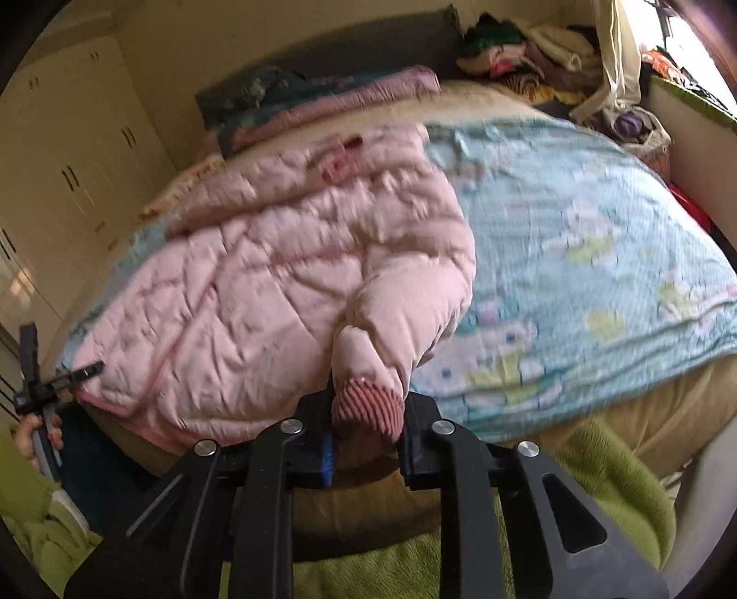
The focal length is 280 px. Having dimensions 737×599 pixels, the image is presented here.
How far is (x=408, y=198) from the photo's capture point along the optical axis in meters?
0.266

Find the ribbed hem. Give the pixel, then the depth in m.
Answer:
(366,406), 0.077 m

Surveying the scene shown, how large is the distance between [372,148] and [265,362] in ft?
1.170

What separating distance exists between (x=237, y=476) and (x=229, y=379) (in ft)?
0.444

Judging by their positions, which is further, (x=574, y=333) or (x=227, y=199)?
(x=227, y=199)

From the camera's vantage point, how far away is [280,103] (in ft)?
3.993

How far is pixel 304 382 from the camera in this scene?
0.535ft

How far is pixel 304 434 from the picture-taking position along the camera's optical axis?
0.075m

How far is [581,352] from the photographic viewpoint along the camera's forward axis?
15.0 centimetres

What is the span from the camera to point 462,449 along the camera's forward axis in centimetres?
6.5

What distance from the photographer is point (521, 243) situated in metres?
0.229

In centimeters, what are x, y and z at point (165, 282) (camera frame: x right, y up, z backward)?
(-28.2, 2.8, -32.2)

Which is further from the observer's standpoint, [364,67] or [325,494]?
[364,67]

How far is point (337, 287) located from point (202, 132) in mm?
2887

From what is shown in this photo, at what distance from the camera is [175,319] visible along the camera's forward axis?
0.855 ft

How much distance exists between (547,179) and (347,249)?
0.935 ft

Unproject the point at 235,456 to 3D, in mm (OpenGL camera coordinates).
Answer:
(-38, -44, -66)

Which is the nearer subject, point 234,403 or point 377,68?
point 234,403
